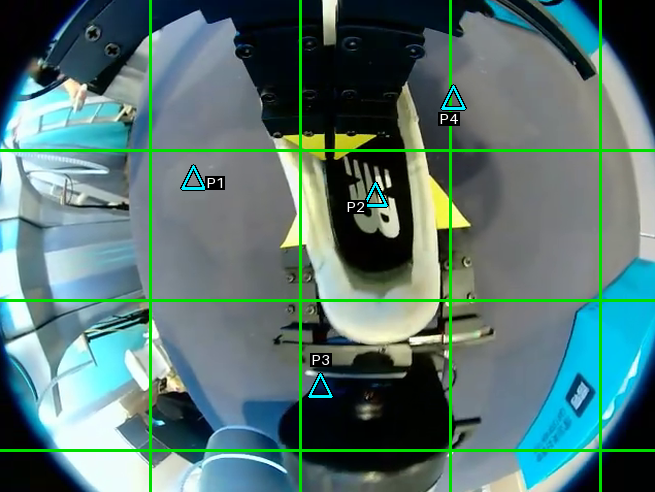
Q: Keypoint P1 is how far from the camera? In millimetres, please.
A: 216 mm
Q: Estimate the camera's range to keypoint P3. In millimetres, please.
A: 96 mm
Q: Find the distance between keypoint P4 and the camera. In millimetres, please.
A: 142 mm
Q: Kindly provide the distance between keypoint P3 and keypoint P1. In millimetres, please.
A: 249 mm
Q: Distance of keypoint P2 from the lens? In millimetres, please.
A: 137 mm
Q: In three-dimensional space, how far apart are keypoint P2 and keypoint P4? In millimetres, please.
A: 134 mm
